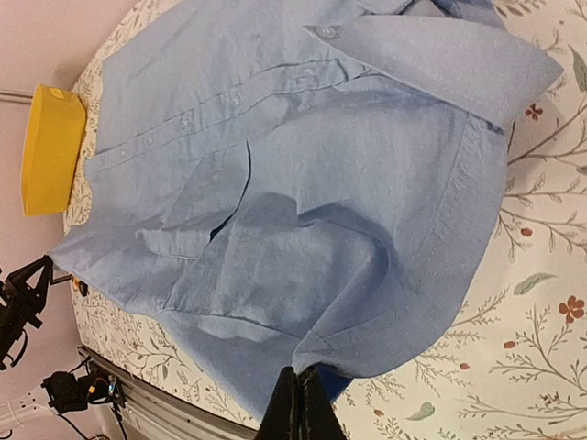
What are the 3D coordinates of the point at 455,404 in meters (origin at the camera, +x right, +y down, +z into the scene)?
(0.121, 0.141, 0.186)

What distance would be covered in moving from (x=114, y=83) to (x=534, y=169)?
1.916ft

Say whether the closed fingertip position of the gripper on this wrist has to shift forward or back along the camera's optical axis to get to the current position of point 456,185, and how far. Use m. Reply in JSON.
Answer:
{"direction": "forward", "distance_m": 0.070}

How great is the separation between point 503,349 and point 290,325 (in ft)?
0.528

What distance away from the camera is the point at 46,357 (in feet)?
2.011

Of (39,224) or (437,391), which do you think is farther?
(39,224)

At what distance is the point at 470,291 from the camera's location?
185 millimetres

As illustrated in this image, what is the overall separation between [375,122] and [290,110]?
8.3cm

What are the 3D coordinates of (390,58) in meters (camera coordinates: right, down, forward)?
(0.063, -0.106, 0.182)

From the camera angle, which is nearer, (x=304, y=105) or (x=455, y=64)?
(x=455, y=64)

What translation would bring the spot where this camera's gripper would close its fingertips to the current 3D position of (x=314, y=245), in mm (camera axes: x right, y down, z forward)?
(12, -33, 130)

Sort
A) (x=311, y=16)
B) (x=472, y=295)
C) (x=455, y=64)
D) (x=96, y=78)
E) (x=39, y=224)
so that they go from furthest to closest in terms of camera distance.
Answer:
(x=39, y=224) > (x=96, y=78) > (x=311, y=16) > (x=472, y=295) > (x=455, y=64)

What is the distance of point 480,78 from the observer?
0.481 feet

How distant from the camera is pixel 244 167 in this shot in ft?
0.923

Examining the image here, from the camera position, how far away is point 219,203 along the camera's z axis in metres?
0.299

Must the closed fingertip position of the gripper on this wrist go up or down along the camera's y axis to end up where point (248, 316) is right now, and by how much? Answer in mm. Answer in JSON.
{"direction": "down", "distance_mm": 31}

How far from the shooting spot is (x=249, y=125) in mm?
276

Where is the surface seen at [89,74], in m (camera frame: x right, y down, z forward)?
(-0.493, -0.344, 0.583)

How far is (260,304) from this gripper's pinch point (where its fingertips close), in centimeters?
16.1

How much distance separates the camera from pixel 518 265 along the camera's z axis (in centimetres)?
16.6

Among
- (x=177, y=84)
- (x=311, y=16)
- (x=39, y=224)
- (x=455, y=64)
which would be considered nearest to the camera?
(x=455, y=64)

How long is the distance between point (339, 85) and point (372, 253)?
128 mm

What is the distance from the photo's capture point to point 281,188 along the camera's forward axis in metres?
0.254

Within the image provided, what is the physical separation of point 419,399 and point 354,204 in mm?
160

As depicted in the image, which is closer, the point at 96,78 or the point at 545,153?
the point at 545,153

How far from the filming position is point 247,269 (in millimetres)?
259

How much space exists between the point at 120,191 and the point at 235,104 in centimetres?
25.9
